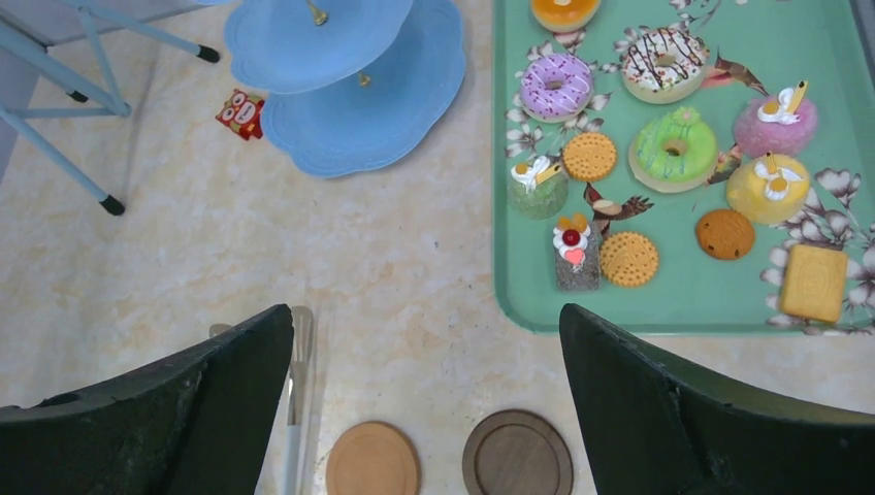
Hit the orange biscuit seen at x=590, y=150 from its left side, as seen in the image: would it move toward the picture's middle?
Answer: No
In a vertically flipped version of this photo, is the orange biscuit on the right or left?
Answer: Right
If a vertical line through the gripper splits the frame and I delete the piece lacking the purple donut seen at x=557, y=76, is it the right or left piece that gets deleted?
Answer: Left
